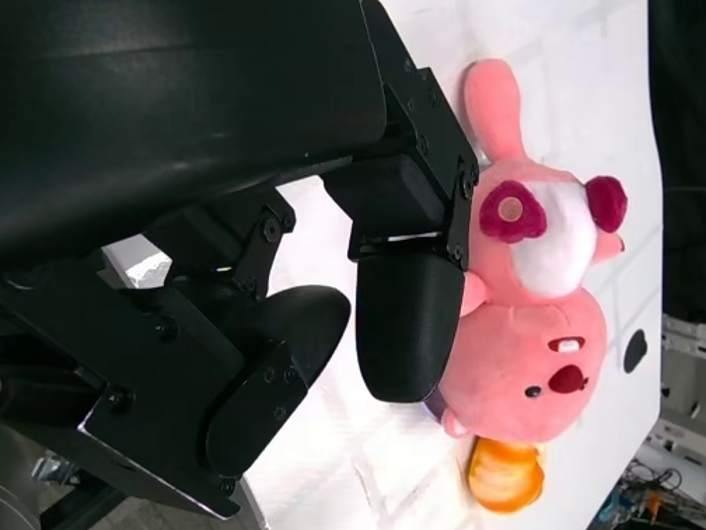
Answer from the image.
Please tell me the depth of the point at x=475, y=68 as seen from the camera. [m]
Roughly 0.348 m.
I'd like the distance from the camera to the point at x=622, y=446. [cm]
Roughly 73.1 cm.
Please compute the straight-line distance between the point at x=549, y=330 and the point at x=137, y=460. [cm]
Roughly 28.3 cm.
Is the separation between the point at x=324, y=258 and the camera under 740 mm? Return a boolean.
True
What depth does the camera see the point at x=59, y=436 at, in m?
Roughly 0.080 m.
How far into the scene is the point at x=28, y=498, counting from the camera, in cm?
Roughly 42.5 cm.
